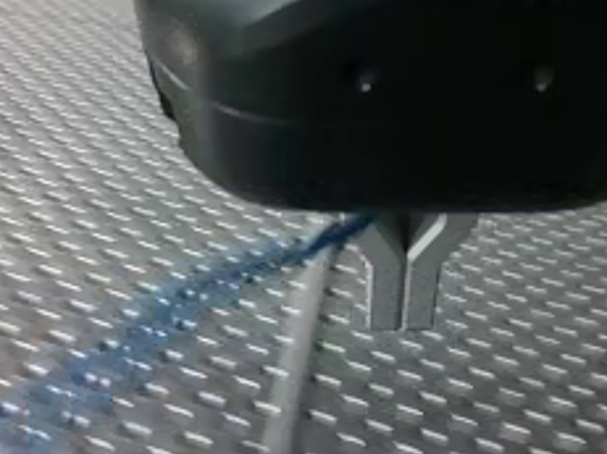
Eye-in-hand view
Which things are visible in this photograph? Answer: A black device with two grey jaws, a sheer blue strip, a narrow grey strip and a patterned metallic surface are visible.
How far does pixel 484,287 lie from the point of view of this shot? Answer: 366 mm
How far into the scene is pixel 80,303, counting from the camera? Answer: 316 mm
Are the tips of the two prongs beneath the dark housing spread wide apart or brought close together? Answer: Close together
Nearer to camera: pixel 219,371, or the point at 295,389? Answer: the point at 295,389
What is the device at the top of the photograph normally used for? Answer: It is a gripper, normally used for grasping and holding objects.
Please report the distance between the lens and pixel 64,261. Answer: 340 mm
